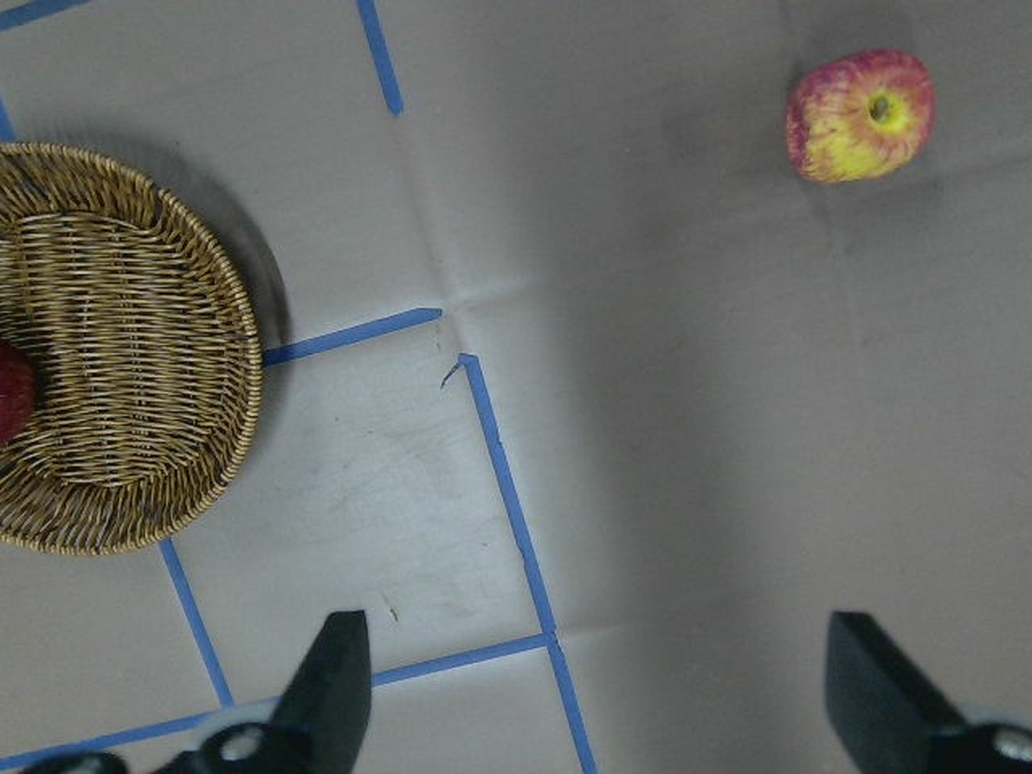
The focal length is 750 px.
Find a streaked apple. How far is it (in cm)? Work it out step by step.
Position in the image: (861, 112)
Opposite edges: (853, 55), (868, 177)
Size in the image = sqrt((868 - 853)**2 + (177 - 55)**2) = 123 px
Actual size ~ 6.4 cm
Depth = focal length * actual size / size in the image = 750 * 6.4 / 123 = 39.0 cm
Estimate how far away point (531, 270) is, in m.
0.473
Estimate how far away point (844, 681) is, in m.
0.128
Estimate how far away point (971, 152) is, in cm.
45.3
